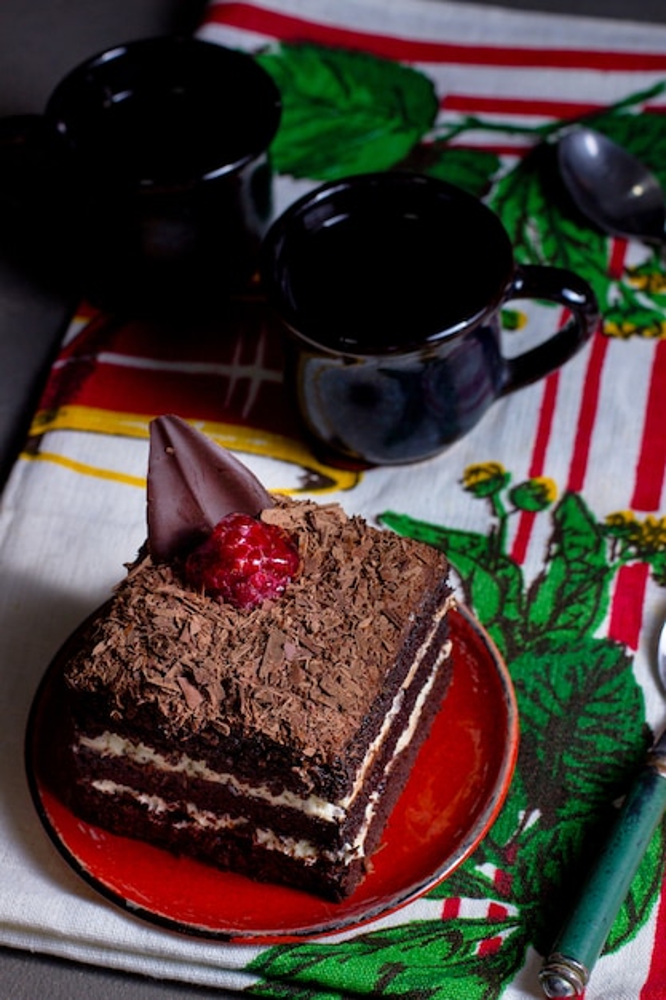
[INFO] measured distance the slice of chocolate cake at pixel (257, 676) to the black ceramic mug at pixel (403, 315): 0.119m
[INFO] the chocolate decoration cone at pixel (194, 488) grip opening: 0.027m
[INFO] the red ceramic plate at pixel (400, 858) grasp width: 0.097m
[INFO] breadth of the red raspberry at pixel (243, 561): 0.024m
